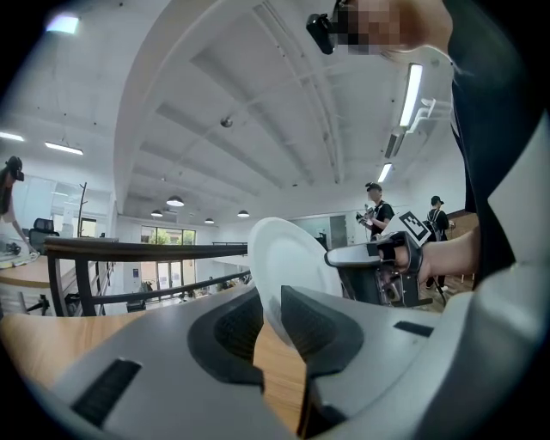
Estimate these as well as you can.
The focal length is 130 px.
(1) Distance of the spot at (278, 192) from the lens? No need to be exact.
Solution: I'd say 675 cm.
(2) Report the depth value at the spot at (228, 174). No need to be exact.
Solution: Close to 513 cm.
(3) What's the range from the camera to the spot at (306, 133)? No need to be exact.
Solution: Its depth is about 300 cm.
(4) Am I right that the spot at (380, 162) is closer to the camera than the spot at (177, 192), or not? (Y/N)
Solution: Y
